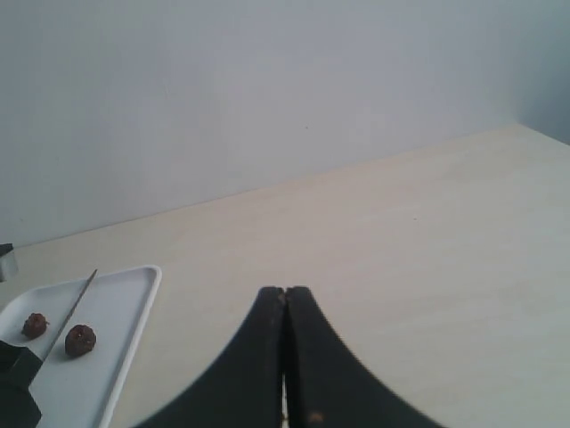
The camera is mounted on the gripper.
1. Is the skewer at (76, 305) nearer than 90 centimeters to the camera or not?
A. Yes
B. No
A
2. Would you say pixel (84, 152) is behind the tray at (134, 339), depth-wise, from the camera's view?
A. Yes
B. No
A
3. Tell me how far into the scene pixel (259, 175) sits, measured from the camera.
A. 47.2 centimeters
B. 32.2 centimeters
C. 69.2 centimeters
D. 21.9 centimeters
C
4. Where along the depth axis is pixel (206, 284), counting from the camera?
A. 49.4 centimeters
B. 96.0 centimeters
A
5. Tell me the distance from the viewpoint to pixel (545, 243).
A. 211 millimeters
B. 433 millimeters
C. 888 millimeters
B
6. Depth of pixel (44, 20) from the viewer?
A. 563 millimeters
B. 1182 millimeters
A
